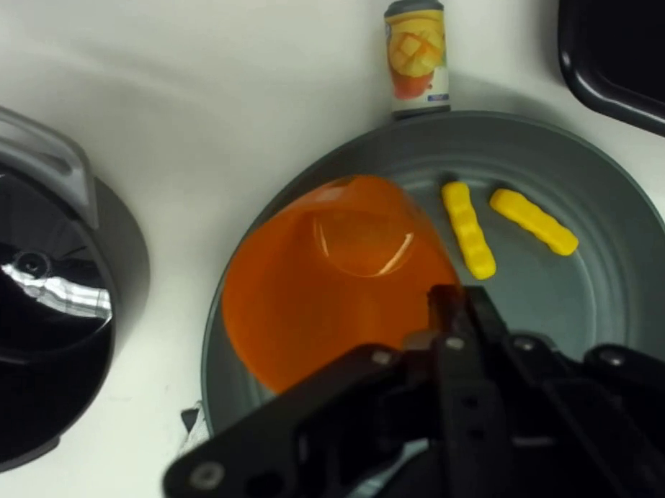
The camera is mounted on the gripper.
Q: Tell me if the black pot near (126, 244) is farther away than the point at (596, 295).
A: No
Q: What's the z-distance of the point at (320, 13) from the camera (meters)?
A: 0.248 m
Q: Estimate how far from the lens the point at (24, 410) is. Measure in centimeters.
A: 22.8 cm
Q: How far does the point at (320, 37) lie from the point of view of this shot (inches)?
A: 9.8 in
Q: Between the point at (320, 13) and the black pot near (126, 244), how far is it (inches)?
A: 5.4 in
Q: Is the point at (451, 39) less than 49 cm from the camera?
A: Yes
